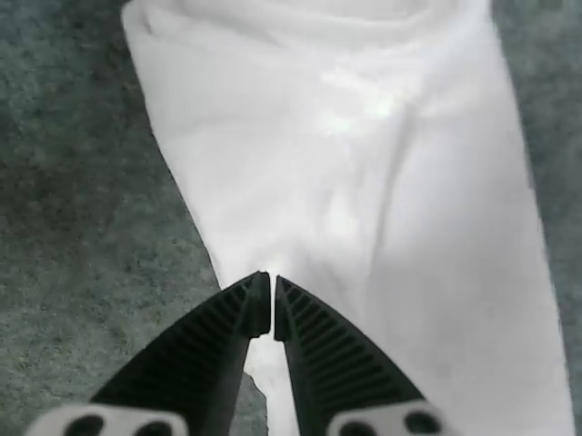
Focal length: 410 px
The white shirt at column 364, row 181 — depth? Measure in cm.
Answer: Around 15.9 centimetres
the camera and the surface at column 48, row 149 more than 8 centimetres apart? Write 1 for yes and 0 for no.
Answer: 1
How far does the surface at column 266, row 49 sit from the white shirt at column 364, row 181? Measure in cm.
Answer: Around 5.9 centimetres
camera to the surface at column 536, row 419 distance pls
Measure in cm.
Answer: Around 21.3 centimetres
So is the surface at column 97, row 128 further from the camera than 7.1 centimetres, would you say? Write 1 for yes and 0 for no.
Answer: 1
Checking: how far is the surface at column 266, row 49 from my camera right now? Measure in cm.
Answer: Around 14.0 centimetres
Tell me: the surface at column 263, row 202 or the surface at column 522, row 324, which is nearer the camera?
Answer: The surface at column 263, row 202
